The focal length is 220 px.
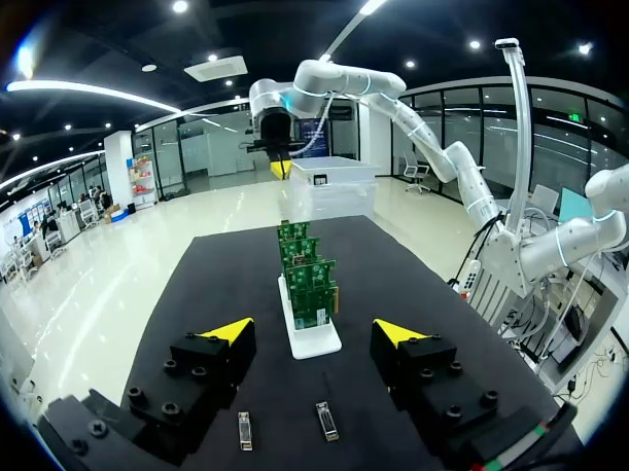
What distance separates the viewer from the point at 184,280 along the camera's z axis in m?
0.501

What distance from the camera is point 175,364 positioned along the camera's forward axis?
0.057 m

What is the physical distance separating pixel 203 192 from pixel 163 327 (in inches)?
223.13

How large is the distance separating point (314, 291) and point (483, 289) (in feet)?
2.242

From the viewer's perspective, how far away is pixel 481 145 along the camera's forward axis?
2.935 meters

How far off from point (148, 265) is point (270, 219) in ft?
6.177

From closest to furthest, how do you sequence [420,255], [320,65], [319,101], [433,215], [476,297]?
[320,65] → [319,101] → [476,297] → [420,255] → [433,215]

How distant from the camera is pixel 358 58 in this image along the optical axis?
2919mm

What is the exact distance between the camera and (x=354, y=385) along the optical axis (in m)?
0.251

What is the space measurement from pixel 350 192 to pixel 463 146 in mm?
1977

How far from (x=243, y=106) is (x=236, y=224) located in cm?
372.6

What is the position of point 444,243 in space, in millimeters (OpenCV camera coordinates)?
(1619, 86, 2364)

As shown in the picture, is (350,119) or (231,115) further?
(350,119)

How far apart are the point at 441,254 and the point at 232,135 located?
212.70 inches

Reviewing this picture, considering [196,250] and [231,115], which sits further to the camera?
[231,115]

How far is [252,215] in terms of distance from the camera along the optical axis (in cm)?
343.2

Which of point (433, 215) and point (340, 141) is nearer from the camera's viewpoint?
point (433, 215)

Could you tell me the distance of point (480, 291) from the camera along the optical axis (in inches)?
23.61

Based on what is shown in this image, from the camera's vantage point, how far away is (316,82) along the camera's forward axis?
0.477 m

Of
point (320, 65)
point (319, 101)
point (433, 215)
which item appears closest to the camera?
point (320, 65)

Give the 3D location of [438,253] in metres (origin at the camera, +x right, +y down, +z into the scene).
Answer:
(1.396, 0.195, 2.164)

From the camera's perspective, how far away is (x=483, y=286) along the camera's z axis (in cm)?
58.7

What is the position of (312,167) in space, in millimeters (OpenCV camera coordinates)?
(-28, -850, 2600)
